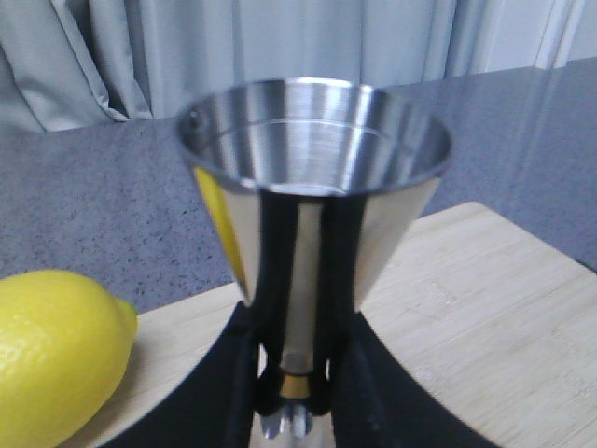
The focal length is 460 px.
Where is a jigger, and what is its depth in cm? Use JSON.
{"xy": [315, 170], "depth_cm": 10.6}
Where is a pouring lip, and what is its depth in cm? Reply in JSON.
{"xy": [241, 184], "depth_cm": 6.1}
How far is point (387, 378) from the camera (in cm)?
7.5
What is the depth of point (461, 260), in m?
0.303
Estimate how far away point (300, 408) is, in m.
0.093
